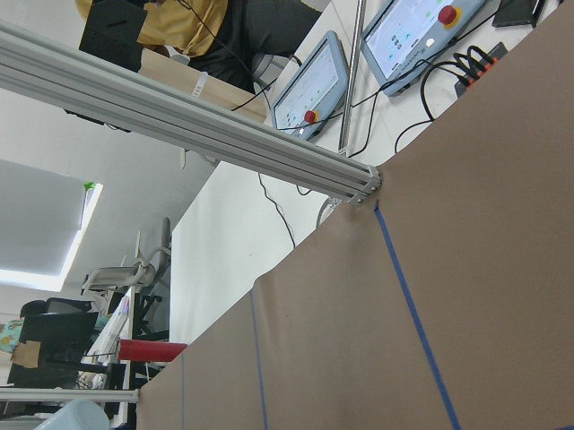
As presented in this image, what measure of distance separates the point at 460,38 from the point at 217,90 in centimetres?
74.9

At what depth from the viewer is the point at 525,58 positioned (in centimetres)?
49.3

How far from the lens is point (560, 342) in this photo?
39.7cm

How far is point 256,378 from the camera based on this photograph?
82.7cm

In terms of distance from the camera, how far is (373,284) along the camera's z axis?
61.9cm

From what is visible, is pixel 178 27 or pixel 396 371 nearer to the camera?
pixel 396 371

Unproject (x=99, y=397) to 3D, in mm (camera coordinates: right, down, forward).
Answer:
(-608, 592, 1332)

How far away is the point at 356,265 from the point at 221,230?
82.6 centimetres

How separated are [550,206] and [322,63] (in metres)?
0.734

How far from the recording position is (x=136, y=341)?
1343mm

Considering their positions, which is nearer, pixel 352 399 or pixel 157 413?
pixel 352 399

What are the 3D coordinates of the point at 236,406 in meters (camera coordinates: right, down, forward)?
(-0.109, 0.405, 0.870)

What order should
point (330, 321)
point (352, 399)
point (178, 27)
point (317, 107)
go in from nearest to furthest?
1. point (352, 399)
2. point (330, 321)
3. point (317, 107)
4. point (178, 27)

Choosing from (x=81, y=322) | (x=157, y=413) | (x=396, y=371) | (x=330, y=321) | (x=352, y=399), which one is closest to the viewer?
(x=396, y=371)

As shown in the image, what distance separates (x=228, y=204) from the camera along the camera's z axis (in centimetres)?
141.0

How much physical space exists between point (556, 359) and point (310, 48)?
3.252 ft

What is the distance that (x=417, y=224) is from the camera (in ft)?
1.883

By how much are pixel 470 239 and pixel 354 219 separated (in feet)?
0.707

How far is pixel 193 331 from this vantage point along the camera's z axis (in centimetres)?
140.6

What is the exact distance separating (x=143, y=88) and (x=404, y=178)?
37.6 cm

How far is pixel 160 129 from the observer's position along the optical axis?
1.625 feet

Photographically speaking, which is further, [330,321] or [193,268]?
[193,268]

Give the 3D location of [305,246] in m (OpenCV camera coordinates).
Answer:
(0.033, 0.063, 0.786)
